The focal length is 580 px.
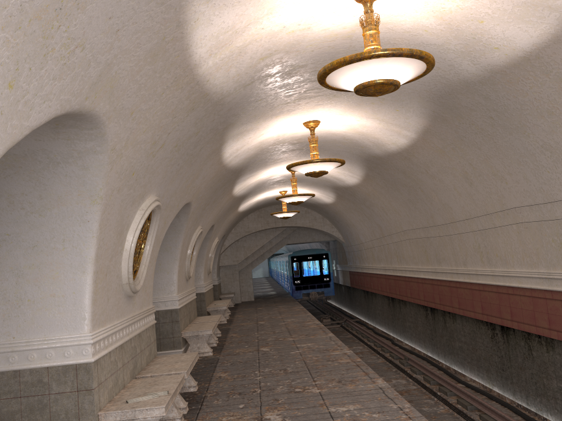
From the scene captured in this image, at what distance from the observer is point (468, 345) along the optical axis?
38.1 ft

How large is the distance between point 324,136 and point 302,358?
4.13 m

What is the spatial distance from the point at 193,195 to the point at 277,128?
184 cm

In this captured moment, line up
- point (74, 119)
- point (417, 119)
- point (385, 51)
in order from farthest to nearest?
point (417, 119)
point (385, 51)
point (74, 119)

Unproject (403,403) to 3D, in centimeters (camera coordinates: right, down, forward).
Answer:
(138, 217, 650)

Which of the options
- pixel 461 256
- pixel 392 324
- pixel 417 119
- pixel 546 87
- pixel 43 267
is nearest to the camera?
pixel 43 267

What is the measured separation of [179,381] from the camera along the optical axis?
21.0ft

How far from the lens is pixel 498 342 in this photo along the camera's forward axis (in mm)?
10090

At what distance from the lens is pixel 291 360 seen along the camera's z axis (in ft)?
32.3

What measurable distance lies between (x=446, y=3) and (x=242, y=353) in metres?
7.91

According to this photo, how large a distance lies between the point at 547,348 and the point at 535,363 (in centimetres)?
54

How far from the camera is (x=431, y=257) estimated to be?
13094 mm

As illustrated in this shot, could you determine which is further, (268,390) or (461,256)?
(461,256)

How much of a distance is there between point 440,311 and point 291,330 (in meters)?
3.56

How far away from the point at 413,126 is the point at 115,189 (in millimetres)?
5279

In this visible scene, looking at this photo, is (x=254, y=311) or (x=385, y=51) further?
(x=254, y=311)

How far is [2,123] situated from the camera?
2.91 m

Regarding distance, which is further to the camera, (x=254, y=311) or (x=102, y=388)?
(x=254, y=311)

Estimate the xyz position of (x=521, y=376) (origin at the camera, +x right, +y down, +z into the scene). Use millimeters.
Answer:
(3900, 2694, 9317)

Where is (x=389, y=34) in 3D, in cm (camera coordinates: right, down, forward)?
(115, -186, 604)

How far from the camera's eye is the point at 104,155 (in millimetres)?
4683

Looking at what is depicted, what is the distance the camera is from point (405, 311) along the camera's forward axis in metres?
16.3

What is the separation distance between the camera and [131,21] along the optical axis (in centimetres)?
356
